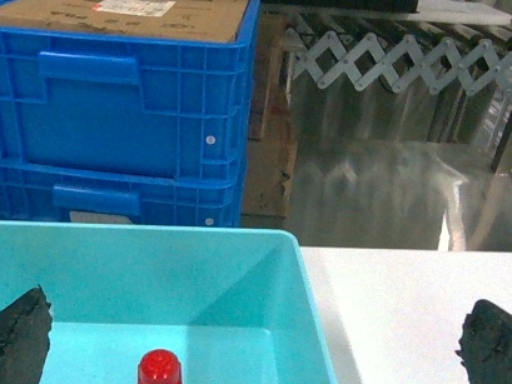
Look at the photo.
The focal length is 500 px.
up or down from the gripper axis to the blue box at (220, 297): down
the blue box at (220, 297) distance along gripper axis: 0.247 m
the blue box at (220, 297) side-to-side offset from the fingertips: 0.005 m left
